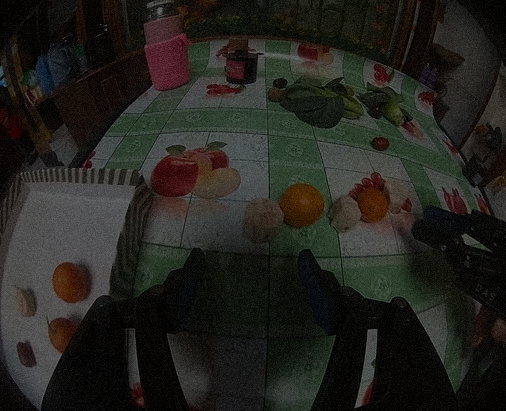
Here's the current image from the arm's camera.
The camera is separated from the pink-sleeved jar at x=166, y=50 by 8.9 inches.
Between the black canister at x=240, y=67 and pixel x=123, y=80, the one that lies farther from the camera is pixel x=123, y=80.
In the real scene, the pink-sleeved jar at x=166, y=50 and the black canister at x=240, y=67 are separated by 5.3 inches, point to point.
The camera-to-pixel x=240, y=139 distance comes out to 8.3 inches.
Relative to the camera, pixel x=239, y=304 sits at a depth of 4.7 inches.
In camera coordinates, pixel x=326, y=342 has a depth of 4.1 inches.
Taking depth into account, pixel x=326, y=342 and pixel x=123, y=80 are 58.1 inches apart.
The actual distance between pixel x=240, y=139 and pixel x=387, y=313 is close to 8.1 inches.
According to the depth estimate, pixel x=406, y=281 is 4.9 inches from the camera.
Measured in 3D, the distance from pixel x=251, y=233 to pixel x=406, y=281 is 5.9 inches.
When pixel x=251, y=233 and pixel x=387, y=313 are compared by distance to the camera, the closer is pixel x=387, y=313.
